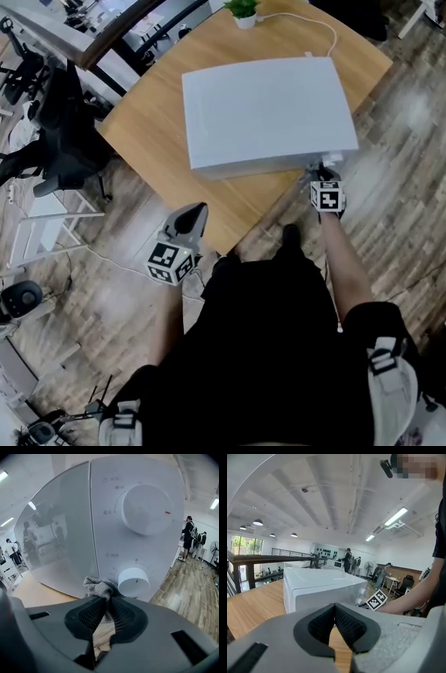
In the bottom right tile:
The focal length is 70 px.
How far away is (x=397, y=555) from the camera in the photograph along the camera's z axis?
335.4 centimetres

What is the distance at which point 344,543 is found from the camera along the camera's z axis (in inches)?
214.15

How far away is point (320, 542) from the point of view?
217.41 inches

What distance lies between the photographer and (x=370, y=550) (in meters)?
5.29

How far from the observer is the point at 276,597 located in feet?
1.36

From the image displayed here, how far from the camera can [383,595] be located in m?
0.31

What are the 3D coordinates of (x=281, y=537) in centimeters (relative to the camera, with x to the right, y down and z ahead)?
(-507.5, -249.7, 539.5)

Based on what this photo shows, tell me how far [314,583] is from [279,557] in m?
0.87

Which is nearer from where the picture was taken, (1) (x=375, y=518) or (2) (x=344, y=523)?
(1) (x=375, y=518)

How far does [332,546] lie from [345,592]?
5445 millimetres

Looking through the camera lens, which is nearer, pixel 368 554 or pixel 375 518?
pixel 375 518

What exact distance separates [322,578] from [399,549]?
4.72 meters

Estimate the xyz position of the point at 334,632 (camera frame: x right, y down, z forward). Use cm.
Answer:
(-0.6, 36.3, 28.3)

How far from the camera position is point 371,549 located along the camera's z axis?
528.5 centimetres

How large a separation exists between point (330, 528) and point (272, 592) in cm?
588.1

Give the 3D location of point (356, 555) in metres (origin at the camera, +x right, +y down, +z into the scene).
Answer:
(1.515, -0.621, 5.374)

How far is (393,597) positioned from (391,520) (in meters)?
3.17

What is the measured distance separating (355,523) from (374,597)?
481.4 cm

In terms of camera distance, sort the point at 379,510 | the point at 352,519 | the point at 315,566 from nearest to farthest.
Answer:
1. the point at 315,566
2. the point at 379,510
3. the point at 352,519

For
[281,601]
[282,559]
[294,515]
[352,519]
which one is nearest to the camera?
[281,601]

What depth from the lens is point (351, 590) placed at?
13.33 inches

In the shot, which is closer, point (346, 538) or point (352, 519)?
point (352, 519)

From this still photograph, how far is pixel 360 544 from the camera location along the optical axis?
534.7 centimetres
